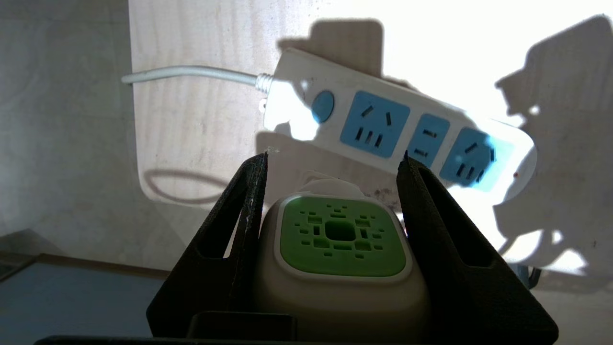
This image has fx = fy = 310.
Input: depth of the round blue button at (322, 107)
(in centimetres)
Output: 19.8 cm
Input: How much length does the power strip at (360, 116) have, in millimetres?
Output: 176 mm
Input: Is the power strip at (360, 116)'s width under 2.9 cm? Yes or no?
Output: No
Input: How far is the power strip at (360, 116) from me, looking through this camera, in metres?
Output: 0.198 m
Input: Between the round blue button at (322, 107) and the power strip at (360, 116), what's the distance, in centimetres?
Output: 2.5 cm
